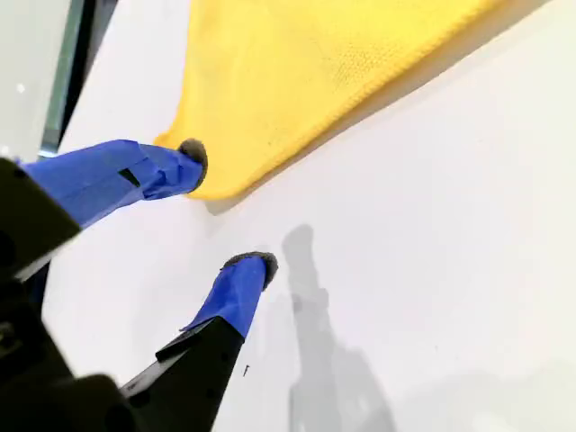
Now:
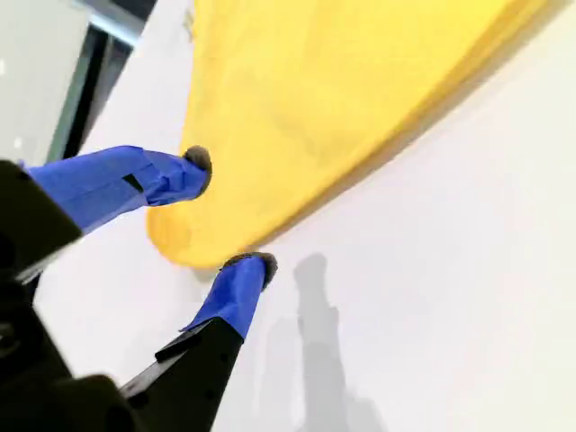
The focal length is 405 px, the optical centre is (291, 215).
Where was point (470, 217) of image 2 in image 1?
[537, 134]
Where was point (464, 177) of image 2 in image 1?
[532, 88]
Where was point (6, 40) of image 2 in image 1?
out of view
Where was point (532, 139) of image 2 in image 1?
out of view
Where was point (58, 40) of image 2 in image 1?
out of view
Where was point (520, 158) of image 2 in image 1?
out of view
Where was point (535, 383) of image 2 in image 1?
out of view
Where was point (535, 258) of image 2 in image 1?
out of view
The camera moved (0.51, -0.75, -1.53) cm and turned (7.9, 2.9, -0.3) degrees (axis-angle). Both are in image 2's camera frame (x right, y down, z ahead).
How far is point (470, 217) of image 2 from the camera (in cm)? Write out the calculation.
Same point in image 1: (537, 134)
Lens distortion: small
Without the rotation = (537, 134) rotated by (-7.9, -2.9, 0.3) degrees = (506, 194)
Shift in x = 506 - 470 = 36 px
Pixels from centre = 506 - 291 = 215 px
Depth = (focal length * move right - pixels from centre * move ahead) / shift = (405 * 0.51 - 215 * (-1.53)) / 36 = (206.55 - (-328.95)) / 36 = 535.5 / 36 = 14.9 cm
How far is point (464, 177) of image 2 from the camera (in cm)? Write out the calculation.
Same point in image 1: (532, 88)
Lens distortion: small
Without the rotation = (532, 88) rotated by (-7.9, -2.9, 0.3) degrees = (498, 151)
Shift in x = 498 - 464 = 34 px
Pixels from centre = 498 - 291 = 207 px
Depth = (focal length * move right - pixels from centre * move ahead) / shift = (405 * 0.51 - 207 * (-1.53)) / 34 = (206.55 - (-316.71)) / 34 = 523.26 / 34 = 15.4 cm
